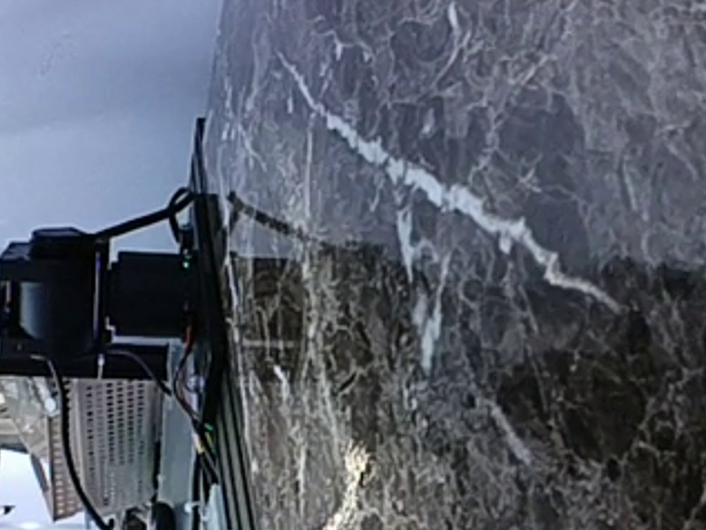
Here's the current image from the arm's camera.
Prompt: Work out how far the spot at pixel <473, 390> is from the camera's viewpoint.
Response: 6.0 inches.

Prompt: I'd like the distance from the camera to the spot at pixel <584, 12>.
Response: 4.7 inches.

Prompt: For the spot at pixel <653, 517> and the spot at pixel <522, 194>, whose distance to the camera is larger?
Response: The spot at pixel <522, 194>.

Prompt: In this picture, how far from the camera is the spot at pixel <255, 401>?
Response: 14.6 inches.

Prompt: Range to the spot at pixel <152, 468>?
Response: 40.7 inches.

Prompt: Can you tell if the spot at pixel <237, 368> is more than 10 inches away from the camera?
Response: Yes.

